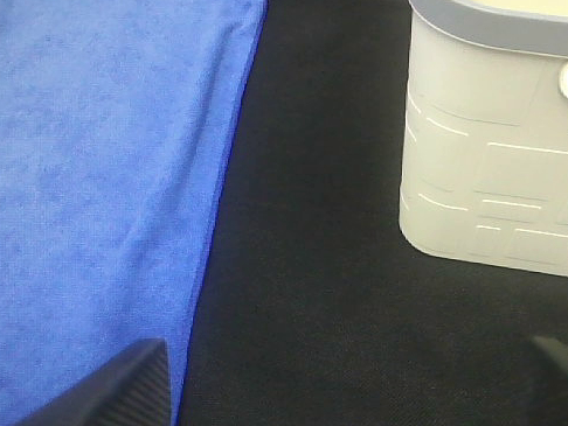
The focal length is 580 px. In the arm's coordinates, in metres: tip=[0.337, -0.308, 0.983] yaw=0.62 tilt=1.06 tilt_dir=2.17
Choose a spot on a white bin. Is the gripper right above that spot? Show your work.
White bin: pixel (559, 155)
Where the gripper would land: below the image
Gap right in the image: about 0.133 m
Gap up in the image: about 0.193 m
Image right, in the arm's axes = (cos(yaw), sin(yaw)) = (cos(0.62), sin(0.62)) = (0.814, 0.581)
Image up, in the arm's axes = (-sin(yaw), cos(yaw)) = (-0.581, 0.814)
Move = gap right * image right + gap up * image up = 0.133 * (0.814, 0.581) + 0.193 * (-0.581, 0.814) = (-0.004, 0.234) m
Target = tip + move = (0.337, -0.308) + (-0.004, 0.234) = (0.333, -0.074) m
Distance to move = sqrt((-0.004)^2 + 0.234^2) = 0.234 m
Lined up (within 0.02 m)? 0.234 >= 0.02, so no
